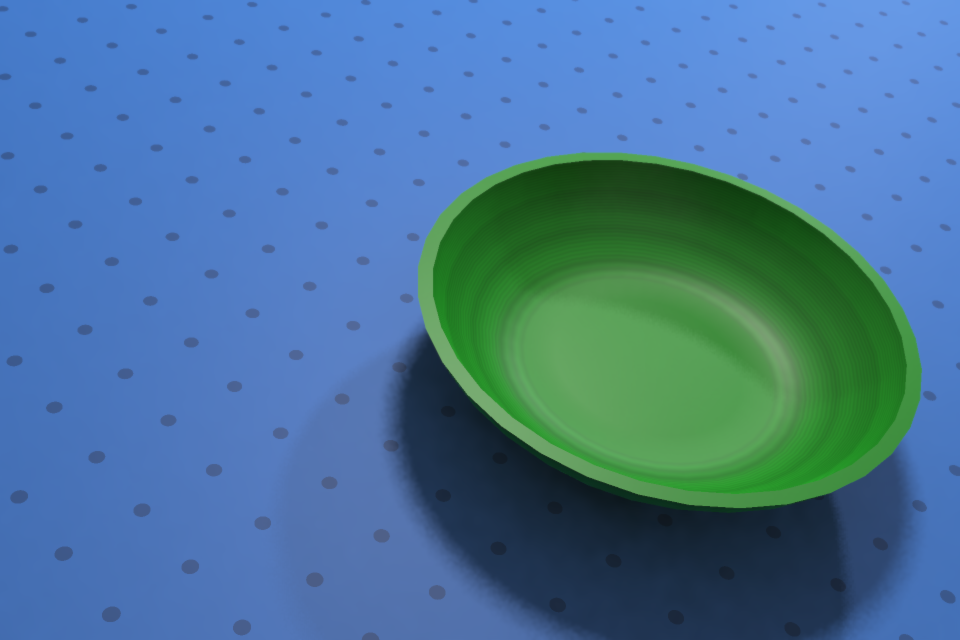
Q: What's the z-distance of point (518, 151) from the camera (cm)? Round it. Reply in plain English.
A: The camera sees point (518, 151) at a depth of 30 cm.
Q: Give me the range from the camera to the bowl at (668, 332). [cm] Round it. Reply in plain English.
A: From the lens, the bowl at (668, 332) is about 25 cm away.
Q: Quick check: how far is point (132, 395) from the bowl at (668, 332) (cm)? Round it. Reply in plain English.
A: Taking depth into account, point (132, 395) and the bowl at (668, 332) are 11 cm apart.
Q: Is point (521, 153) or is point (49, 424) the farther one from the camera? Reply in plain English.
A: Given point (521, 153) and point (49, 424), the farther one from the lens is point (521, 153).
Q: What's the camera depth reading for point (685, 371) (cm)? Round it. Reply in plain English.
A: The distance from the camera to point (685, 371) is 25 cm.
Q: Where along the depth axis is point (867, 9), counting from the camera (cm)? Round it. Reply in plain English.
A: In camera coordinates, point (867, 9) has a depth of 39 cm.
Q: What is the depth value of point (132, 395) (cm)? Round it. Reply in plain English.
A: Judging by eye, point (132, 395) is 22 cm from the camera.
Q: If you measured straight from point (521, 153) to point (49, 424) with a ruler, what would you get (cm)? Round it. Reply in plain English.
A: The actual distance between point (521, 153) and point (49, 424) is close to 14 cm.
